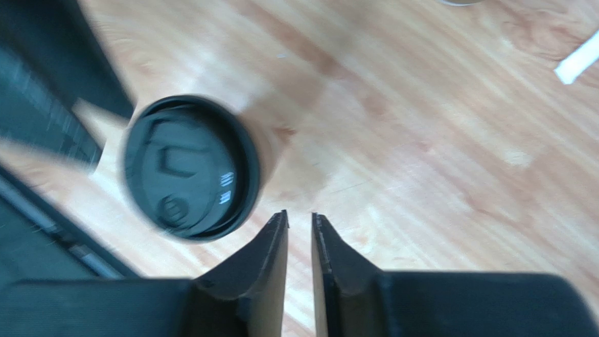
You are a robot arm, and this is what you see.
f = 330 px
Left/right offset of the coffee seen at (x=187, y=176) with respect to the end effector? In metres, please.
0.061 metres left
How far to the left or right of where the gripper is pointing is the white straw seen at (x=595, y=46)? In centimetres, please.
19.7 centimetres right
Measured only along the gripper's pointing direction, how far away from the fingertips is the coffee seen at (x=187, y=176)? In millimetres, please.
36 millimetres
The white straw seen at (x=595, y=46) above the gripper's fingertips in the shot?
yes
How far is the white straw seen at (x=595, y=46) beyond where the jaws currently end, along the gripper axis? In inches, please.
5.0 inches
